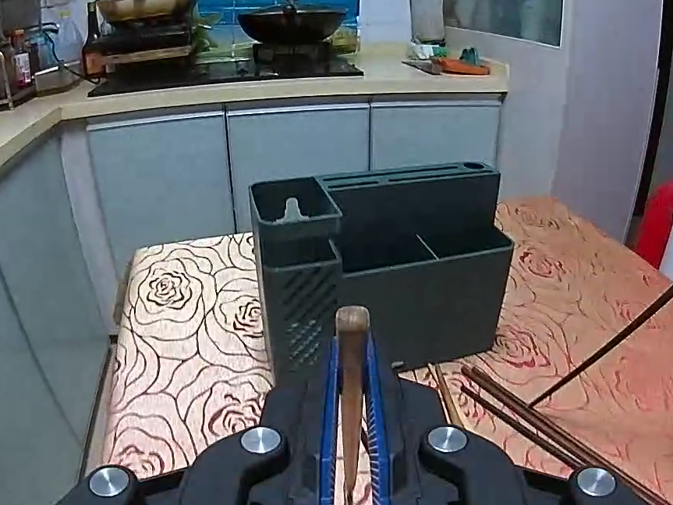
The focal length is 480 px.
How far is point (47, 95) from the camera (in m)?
1.208
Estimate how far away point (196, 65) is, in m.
1.314
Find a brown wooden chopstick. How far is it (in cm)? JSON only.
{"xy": [586, 456], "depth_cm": 31.2}
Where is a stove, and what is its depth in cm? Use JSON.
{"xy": [122, 80], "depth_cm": 123.0}
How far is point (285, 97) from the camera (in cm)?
114.8
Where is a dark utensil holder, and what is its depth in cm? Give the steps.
Pixel: (408, 242)
Opposite edges: (375, 172), (396, 363)
Size in the image = sqrt((396 - 375)^2 + (363 - 172)^2) = 192 px
Real size: about 16.4 cm
Distance = focal length * real size / size in the image = 480 * 16.4 / 192 = 41.0 cm
